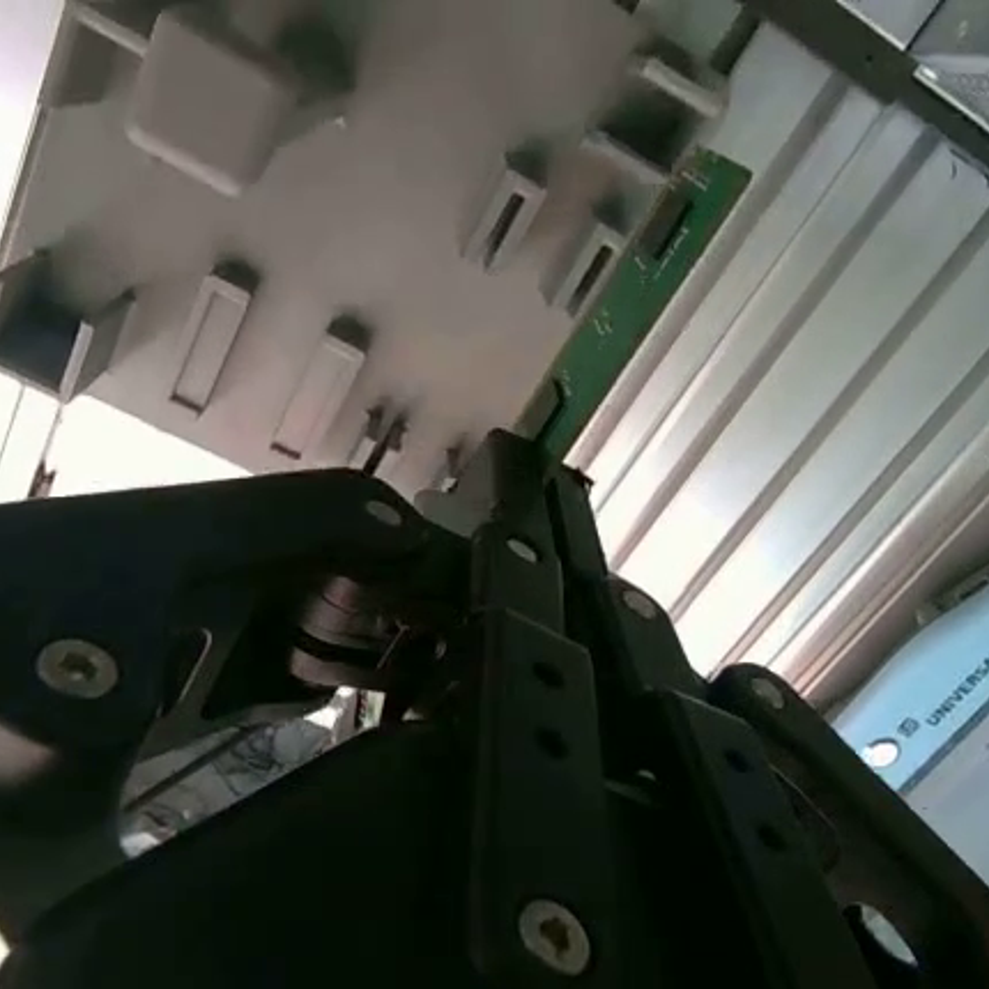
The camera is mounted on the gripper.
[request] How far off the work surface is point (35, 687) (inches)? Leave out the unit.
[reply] 11.5
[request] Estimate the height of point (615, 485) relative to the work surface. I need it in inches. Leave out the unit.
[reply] 0.0
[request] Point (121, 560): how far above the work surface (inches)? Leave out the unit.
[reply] 10.8
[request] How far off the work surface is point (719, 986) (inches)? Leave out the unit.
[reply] 11.9
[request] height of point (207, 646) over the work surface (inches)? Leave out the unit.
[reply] 10.6
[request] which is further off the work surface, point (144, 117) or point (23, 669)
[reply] point (23, 669)
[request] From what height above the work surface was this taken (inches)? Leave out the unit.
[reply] 13.8
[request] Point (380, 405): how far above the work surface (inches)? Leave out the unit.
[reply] 0.0
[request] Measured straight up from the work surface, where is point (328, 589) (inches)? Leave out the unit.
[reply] 10.1
